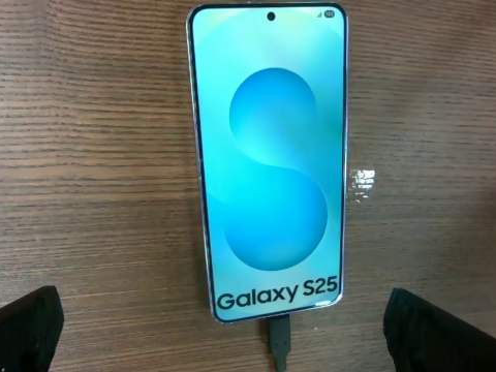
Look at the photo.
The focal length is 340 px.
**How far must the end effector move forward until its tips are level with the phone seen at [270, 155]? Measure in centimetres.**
About 7.2 cm.

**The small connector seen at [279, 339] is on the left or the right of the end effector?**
Right!

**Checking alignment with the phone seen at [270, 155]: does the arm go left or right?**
My answer: right.

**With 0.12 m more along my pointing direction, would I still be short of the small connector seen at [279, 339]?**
No

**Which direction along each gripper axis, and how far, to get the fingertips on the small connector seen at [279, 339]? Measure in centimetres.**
Go 2.8 cm to the right, 8.2 cm down and 5.6 cm forward.

